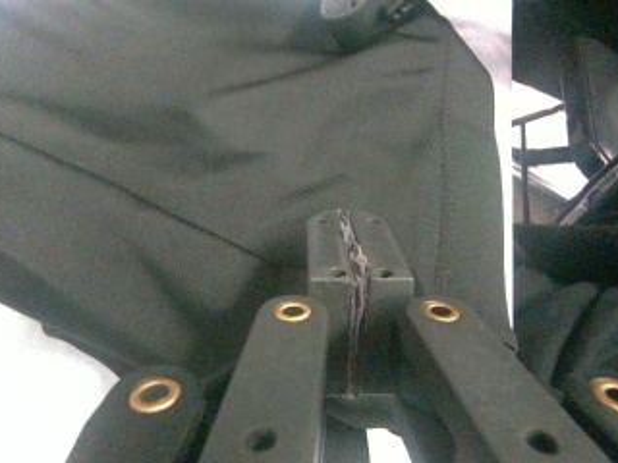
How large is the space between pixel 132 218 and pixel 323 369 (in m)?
0.085

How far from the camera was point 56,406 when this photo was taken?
10.6 centimetres

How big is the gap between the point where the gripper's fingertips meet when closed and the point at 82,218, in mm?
71

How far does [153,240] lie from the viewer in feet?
0.396

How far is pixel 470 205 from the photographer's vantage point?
0.188 m

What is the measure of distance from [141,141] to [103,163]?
17mm

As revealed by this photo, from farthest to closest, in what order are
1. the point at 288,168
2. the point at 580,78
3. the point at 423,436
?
the point at 580,78
the point at 288,168
the point at 423,436

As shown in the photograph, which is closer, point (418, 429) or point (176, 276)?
point (418, 429)

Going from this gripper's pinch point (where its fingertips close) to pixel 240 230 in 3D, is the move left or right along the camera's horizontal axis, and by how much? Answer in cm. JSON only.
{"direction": "left", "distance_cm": 3.1}

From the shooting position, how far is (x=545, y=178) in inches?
45.73

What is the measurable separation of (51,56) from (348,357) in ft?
0.484

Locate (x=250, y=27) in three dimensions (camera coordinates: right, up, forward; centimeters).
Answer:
(-2.8, 9.6, 19.6)

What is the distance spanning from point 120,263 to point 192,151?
0.183 ft

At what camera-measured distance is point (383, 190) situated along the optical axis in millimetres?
177

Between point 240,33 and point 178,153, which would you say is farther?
point 240,33

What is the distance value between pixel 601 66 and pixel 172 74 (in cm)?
91.2

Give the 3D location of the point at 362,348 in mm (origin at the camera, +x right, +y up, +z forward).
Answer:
(10, -23, 83)

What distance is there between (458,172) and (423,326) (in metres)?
0.138

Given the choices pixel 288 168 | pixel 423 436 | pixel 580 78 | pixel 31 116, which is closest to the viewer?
pixel 423 436

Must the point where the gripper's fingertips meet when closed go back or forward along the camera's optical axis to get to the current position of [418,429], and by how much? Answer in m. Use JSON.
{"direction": "back", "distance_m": 0.043}

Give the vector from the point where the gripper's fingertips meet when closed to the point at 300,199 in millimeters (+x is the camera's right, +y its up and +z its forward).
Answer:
(-11, 20, 46)

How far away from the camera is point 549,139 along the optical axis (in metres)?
1.074

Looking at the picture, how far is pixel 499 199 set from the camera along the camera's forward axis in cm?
19.9

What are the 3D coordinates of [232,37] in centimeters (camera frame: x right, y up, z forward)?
(-3.5, 8.8, 19.0)

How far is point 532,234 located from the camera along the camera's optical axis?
0.952ft

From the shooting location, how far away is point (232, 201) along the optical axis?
5.68 inches

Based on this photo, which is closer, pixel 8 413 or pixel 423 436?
pixel 423 436
